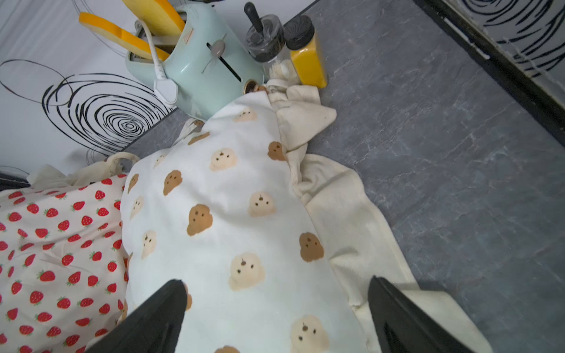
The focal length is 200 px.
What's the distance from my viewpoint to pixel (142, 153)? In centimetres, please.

It's roughly 56.3cm from the lens.

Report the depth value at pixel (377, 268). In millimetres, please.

Roughly 248mm from the viewpoint.

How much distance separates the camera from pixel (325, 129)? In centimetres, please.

It's about 33.0cm away.

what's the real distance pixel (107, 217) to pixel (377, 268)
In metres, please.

0.474m

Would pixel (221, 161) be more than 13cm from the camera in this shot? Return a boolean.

true

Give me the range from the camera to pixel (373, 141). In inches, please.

11.5in from the camera.

